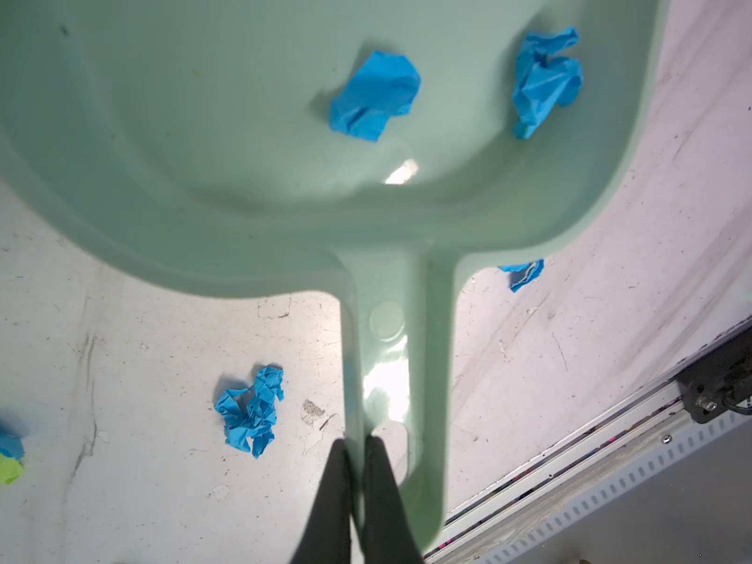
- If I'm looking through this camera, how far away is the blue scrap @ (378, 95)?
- 9.3 cm.
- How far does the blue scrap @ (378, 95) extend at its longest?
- Roughly 2.7 cm at its longest.
